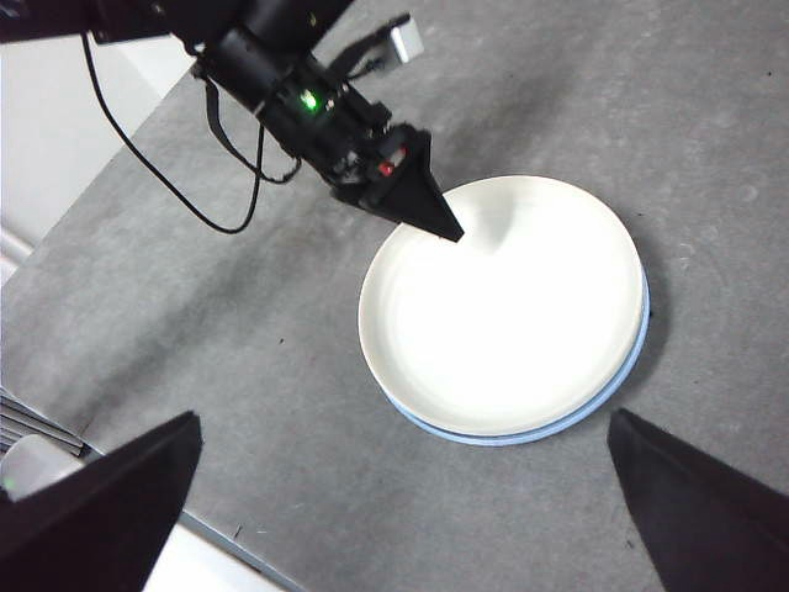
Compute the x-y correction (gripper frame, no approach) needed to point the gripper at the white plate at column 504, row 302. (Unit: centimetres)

Shift 7.4 cm to the right and 8.3 cm down.

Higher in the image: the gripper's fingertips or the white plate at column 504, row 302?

The white plate at column 504, row 302 is higher in the image.

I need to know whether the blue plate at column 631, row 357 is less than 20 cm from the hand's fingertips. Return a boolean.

false

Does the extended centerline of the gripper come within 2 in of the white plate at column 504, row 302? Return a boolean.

false

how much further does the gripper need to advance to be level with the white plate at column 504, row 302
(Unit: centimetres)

Roughly 27.9 cm ahead of the tips.

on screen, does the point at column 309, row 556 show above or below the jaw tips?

In the picture, the point at column 309, row 556 is below the jaw tips.

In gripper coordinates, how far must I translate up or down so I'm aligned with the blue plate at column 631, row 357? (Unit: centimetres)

In gripper coordinates, the vertical correction needed to align with the blue plate at column 631, row 357 is 9.0 cm down.

